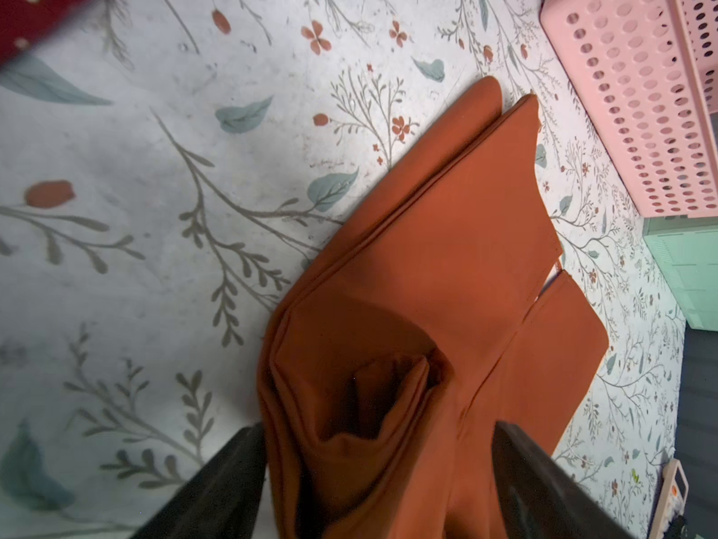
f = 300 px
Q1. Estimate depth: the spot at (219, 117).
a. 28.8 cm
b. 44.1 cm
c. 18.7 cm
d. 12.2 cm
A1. d

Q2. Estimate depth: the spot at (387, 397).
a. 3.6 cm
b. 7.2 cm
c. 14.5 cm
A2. c

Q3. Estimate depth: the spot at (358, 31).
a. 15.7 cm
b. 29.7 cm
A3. a

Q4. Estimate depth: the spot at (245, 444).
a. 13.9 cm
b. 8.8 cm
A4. b

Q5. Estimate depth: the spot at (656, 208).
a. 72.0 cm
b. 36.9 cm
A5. b

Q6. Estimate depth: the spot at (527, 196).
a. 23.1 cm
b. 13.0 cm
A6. a

